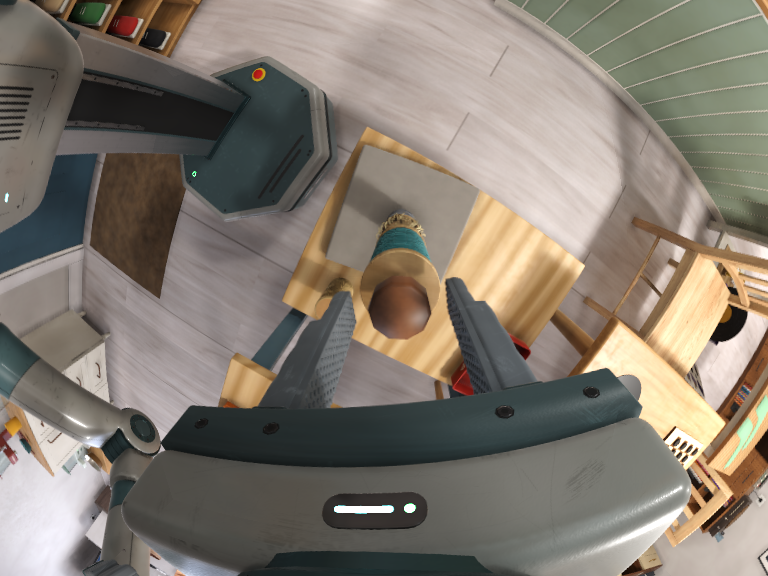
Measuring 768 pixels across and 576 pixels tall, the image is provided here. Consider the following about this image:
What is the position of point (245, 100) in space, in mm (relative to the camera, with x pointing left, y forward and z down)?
(444, 808, -601)

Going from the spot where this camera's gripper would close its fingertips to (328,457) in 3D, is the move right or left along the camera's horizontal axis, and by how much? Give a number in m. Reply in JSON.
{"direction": "left", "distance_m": 0.023}

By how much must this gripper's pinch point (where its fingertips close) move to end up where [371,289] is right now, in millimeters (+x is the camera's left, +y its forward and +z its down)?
(20, 24, -8)

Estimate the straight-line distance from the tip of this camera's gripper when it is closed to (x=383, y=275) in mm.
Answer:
29

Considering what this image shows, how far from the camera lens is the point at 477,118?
103.2 cm

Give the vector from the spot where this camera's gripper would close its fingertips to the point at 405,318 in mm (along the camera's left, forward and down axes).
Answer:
(-2, -22, 9)

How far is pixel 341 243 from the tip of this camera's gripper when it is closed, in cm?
44.8

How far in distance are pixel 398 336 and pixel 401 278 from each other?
0.119 ft

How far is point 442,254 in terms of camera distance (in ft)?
2.063

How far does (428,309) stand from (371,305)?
0.035 m

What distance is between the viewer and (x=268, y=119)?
83.8cm

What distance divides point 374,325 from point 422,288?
1.49 inches

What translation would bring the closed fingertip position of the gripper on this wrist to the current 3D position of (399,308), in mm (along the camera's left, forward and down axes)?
(1, -24, 3)

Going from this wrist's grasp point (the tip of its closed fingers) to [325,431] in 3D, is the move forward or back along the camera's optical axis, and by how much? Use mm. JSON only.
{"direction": "back", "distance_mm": 138}

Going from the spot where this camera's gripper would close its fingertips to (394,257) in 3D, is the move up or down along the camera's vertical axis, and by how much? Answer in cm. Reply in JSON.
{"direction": "up", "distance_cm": 3.1}

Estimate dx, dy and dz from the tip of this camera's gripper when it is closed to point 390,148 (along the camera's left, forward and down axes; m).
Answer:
(-0.003, 0.385, -0.293)

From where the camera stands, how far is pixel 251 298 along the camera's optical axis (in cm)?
132.4

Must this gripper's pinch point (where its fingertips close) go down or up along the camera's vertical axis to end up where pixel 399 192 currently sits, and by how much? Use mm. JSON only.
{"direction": "up", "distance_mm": 196}

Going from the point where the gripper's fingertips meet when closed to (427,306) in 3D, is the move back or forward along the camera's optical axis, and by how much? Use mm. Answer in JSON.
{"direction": "back", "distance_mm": 20}

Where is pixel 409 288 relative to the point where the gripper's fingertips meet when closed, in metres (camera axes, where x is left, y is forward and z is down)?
(-0.005, -0.024, -0.009)
